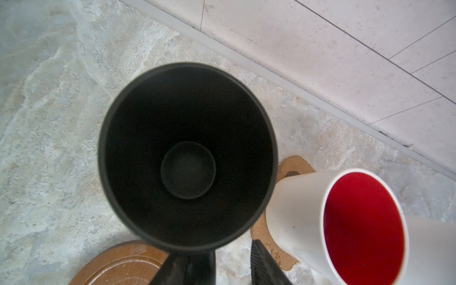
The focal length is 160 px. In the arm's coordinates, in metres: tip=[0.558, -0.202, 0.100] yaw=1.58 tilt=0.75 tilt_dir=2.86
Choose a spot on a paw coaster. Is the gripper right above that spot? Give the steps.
Paw coaster: at (296, 163)
Spot straight below the gripper: (198, 220)
Offset right in the image ≈ 0.127 m
Offset up in the image ≈ 0.064 m
Image right, in the arm's axes = (cos(yaw), sin(yaw)) = (cos(1.58), sin(1.58)) = (-0.009, 1.000)
Image up, in the arm's axes = (-sin(yaw), cos(yaw)) = (-1.000, -0.009)
Move = offset right · image right + offset up · image up = 0.127 · (-0.009, 1.000) + 0.064 · (-1.000, -0.009) = (-0.065, 0.126) m
Target = tip + move = (0.558, -0.202) + (-0.065, 0.126) = (0.493, -0.076) m
Length of the move = √((-0.065)² + 0.126²) = 0.142 m
Lined up (within 0.02 m)? 0.142 ≥ 0.02, so no
